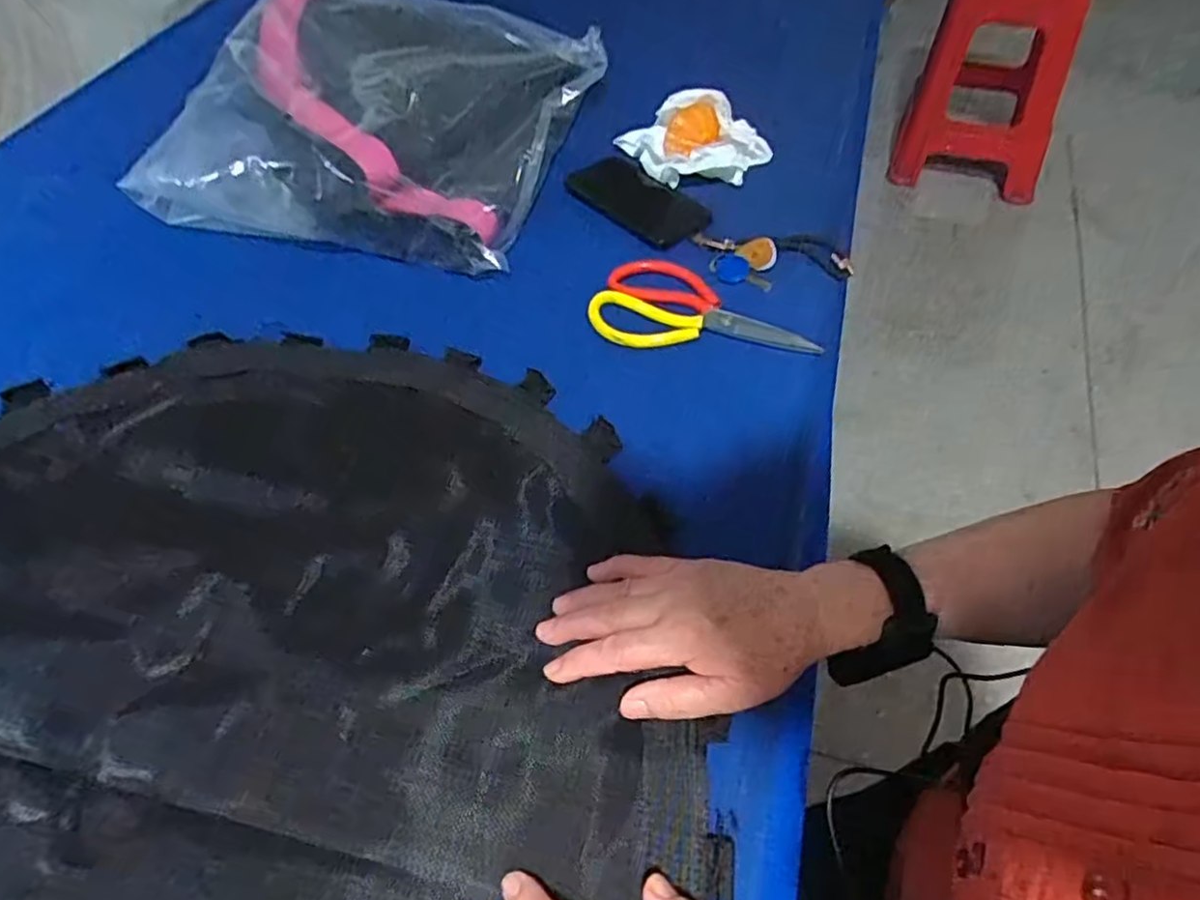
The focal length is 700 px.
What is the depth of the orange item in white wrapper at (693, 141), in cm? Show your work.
Opposite edges: (641, 169), (728, 99)
Real size ≈ 12.2 cm
Apparent size = sqrt((728 - 641)^2 + (169 - 99)^2) = 112 px
Distance from the camera = focal length * real size / apparent size = 700 * 12.2 / 112 = 76.2 cm
